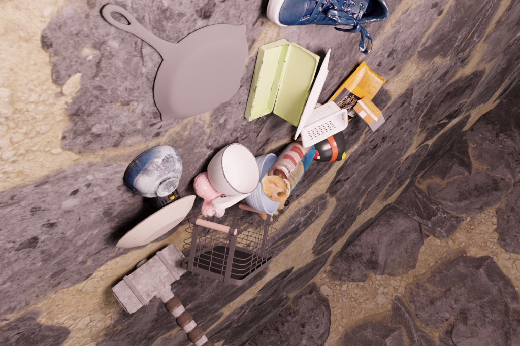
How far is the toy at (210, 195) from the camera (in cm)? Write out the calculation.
Opposite edges: (203, 172), (217, 217)
Real size ≈ 10.6 cm
Size in pixels = √((217 − 203)² + (217 − 172)²) = 47 px
Focal length ≈ 470 px
Distance from the camera = focal length × real size / size in pixels = 470 × 10.6 / 47 = 106.0 cm
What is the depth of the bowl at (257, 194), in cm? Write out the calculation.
Opposite edges: (274, 153), (259, 211)
Real size ≈ 14.9 cm
Size in pixels = √((274 − 259)² + (211 − 153)²) = 60 px
Distance from the camera = focal length × real size / size in pixels = 470 × 14.9 / 60 = 116.7 cm
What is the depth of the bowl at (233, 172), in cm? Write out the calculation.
Opposite edges: (233, 143), (233, 195)
Real size ≈ 11.5 cm
Size in pixels = 195 − 143 = 52 px
Distance from the camera = focal length × real size / size in pixels = 470 × 11.5 / 52 = 103.9 cm
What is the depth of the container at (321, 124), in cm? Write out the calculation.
Opposite edges: (300, 134), (347, 111)
Real size ≈ 13.2 cm
Size in pixels = √((347 − 300)² + (134 − 111)²) = 52 px
Distance from the camera = focal length × real size / size in pixels = 470 × 13.2 / 52 = 119.3 cm
